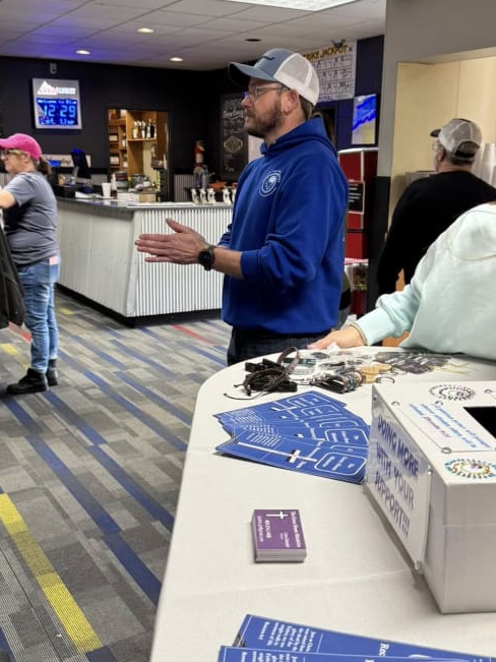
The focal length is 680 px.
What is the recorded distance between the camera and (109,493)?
111 inches

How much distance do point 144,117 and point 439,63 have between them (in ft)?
25.0

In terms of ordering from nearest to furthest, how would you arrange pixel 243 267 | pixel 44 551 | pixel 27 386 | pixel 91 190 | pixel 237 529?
pixel 237 529, pixel 243 267, pixel 44 551, pixel 27 386, pixel 91 190

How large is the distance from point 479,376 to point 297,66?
1.16 m

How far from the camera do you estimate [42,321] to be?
13.0 feet

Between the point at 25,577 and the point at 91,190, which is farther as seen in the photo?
the point at 91,190

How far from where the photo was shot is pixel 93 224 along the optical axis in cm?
614

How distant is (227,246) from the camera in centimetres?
236

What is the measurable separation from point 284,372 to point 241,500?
20.6 inches

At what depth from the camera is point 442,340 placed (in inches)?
67.4

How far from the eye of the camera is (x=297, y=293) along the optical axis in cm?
208

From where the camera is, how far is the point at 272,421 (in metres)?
1.32

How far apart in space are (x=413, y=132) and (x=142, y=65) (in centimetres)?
604

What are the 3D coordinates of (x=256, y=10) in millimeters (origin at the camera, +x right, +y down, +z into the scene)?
(76, -2891, 6113)

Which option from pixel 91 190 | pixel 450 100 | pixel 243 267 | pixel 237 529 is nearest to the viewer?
pixel 237 529

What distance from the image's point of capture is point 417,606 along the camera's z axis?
83cm

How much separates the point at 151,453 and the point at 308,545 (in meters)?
2.36

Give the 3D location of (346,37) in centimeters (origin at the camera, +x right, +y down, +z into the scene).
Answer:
(109, -327, 757)

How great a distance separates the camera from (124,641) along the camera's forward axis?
1957 mm

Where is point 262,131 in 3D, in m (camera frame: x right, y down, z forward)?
(0.05, -0.63, 2.16)

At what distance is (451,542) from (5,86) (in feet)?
30.6

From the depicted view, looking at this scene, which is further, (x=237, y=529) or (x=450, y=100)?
(x=450, y=100)

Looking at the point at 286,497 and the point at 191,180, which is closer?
the point at 286,497
